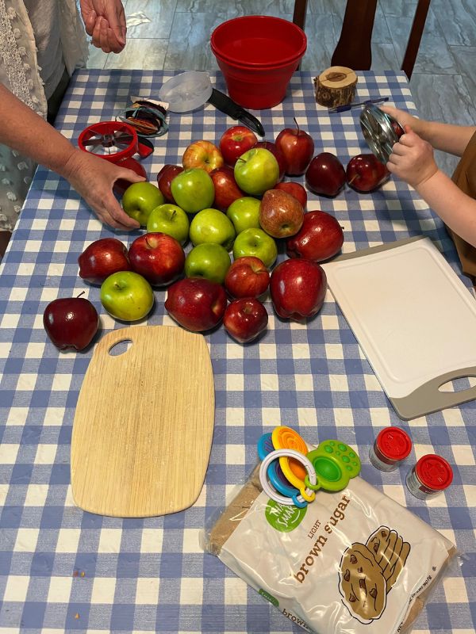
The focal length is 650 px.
how long the bamboo cutting board near (143, 424) in real life
around 25 centimetres
How wide does the red delicious apple near (196, 303) measure?
around 8 centimetres
Would you mind estimating how wide the green apple near (127, 295) is?
around 8 centimetres
Would you mind estimating how wide the bamboo cutting board near (143, 424) is?
around 18 centimetres
